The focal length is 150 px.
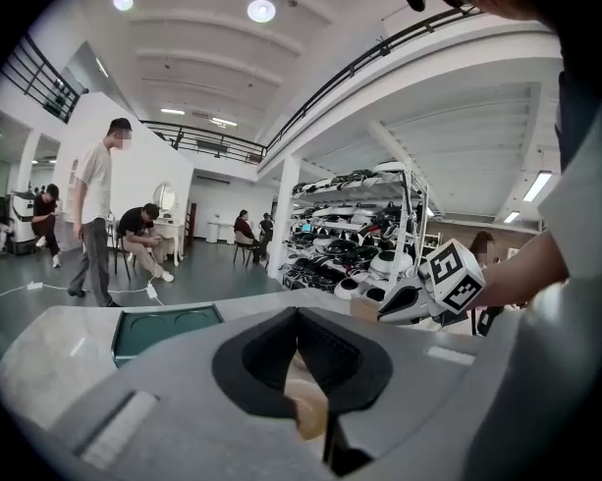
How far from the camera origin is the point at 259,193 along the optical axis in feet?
18.81

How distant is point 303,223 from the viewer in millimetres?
1998

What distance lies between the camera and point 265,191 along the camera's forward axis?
5811mm

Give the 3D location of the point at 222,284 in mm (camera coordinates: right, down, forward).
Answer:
(-1292, 732, 2233)

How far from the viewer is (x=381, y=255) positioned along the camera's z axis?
4.189ft

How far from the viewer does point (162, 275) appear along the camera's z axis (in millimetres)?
1754

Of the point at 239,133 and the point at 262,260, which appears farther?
the point at 239,133

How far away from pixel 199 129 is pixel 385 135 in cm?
532.3

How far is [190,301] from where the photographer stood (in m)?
1.51

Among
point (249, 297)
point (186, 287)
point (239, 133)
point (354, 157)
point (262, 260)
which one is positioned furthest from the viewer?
point (239, 133)

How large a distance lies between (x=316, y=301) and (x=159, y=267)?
8.293ft

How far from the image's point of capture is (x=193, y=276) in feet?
7.24

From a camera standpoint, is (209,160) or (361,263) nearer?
(361,263)

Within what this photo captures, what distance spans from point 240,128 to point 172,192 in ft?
21.09

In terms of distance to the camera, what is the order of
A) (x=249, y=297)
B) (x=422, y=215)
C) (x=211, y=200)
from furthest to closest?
(x=211, y=200), (x=422, y=215), (x=249, y=297)

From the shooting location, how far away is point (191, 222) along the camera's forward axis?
391.1 centimetres

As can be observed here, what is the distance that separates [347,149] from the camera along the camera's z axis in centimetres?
250.5

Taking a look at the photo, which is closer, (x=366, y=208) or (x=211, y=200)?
(x=366, y=208)

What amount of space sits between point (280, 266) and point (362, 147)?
2.69 meters

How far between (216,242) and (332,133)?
535.1cm

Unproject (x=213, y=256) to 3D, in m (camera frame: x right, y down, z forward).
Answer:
(-2.281, 0.437, 3.533)

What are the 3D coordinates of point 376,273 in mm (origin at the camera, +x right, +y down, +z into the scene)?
(640, 281, 1176)

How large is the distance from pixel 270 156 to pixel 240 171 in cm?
159.3
